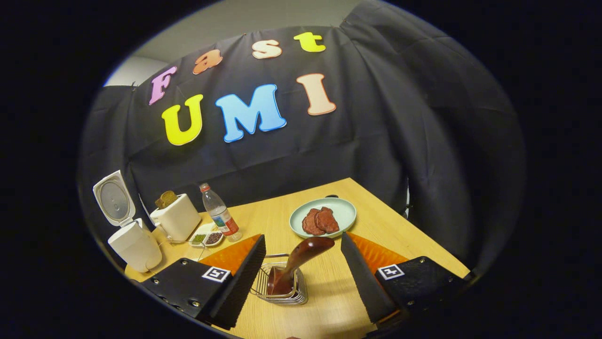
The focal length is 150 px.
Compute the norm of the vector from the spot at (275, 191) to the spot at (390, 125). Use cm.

74.3 centimetres.

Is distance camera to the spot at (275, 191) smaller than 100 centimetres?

Yes.

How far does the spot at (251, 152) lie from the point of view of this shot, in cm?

78.9 centimetres.

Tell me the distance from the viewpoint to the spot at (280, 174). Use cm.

83.0 centimetres.

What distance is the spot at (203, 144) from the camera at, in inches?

28.9 inches.

